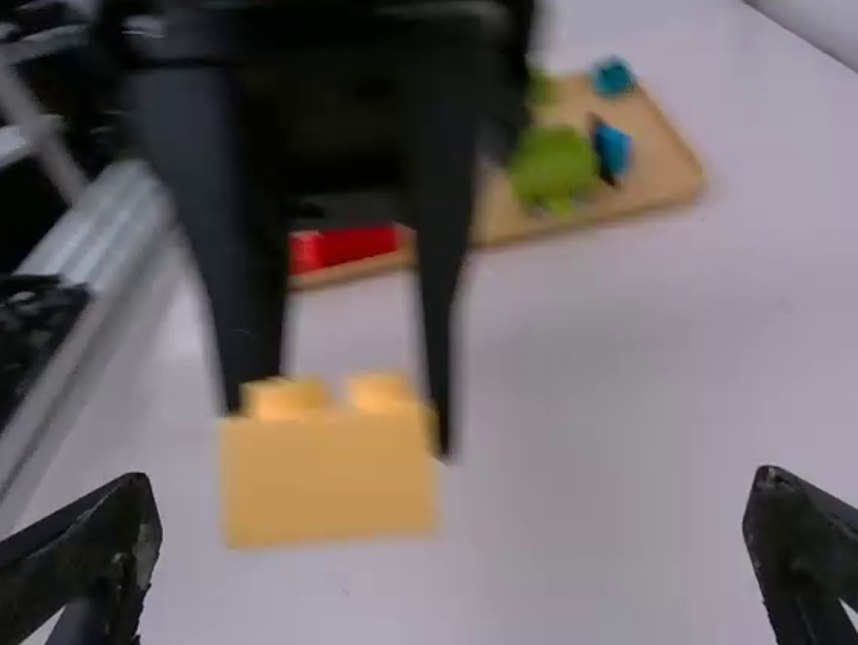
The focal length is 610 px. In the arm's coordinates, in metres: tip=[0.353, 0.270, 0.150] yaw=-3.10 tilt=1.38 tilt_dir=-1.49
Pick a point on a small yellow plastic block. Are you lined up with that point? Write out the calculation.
Small yellow plastic block: at (315, 467)
Where the gripper would land, going straight down: below the image
Error right in the image ~ -0.023 m
Error up in the image ~ 0.007 m
Image right, in the arm's axes = (cos(yaw), sin(yaw)) = (cos(-3.10), sin(-3.10)) = (-0.999, -0.042)
Image up, in the arm's axes = (-sin(yaw), cos(yaw)) = (0.042, -0.999)
Move = error right * image right + error up * image up = -0.023 * (-0.999, -0.042) + 0.007 * (0.042, -0.999) = (0.023, -0.006) m
Target = tip + move = (0.353, 0.270) + (0.023, -0.006) = (0.376, 0.264) m
Length of the move = sqrt(0.023**2 + (-0.006)**2) = 0.024 m
Lined up (within 0.02 m)? 0.024 >= 0.02, so no
